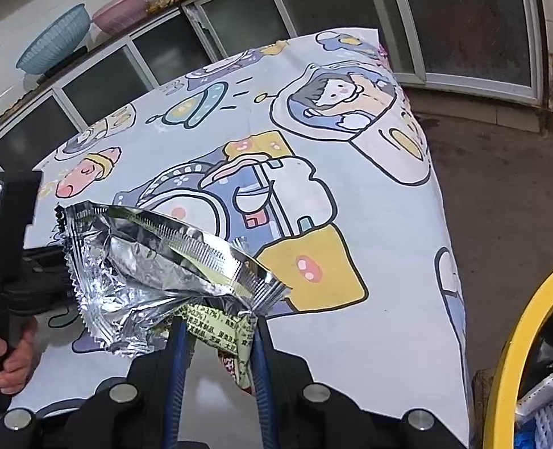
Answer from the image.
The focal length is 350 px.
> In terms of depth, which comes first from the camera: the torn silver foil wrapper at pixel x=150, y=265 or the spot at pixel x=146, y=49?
The torn silver foil wrapper at pixel x=150, y=265
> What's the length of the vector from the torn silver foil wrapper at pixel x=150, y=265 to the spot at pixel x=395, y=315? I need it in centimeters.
14.1 cm
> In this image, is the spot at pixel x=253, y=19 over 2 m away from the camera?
No
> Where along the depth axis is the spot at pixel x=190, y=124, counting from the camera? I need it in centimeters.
53.0 cm
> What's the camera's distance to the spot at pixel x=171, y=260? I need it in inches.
4.7 in
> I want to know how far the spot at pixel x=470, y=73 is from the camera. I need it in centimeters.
104.8 cm
